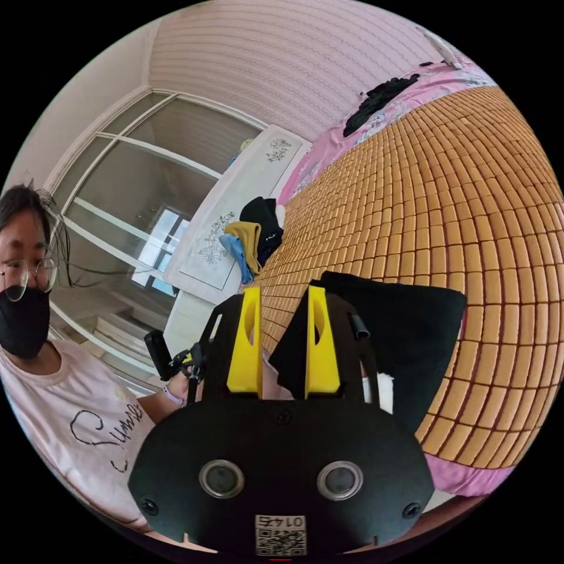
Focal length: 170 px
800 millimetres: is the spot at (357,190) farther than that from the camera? no
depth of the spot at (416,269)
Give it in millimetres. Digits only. 189
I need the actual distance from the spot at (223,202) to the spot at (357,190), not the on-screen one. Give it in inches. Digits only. 43.1
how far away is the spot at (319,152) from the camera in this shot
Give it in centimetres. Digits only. 101.6
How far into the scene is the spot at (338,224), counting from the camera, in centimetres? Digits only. 41.3
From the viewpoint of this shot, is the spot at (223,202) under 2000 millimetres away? yes
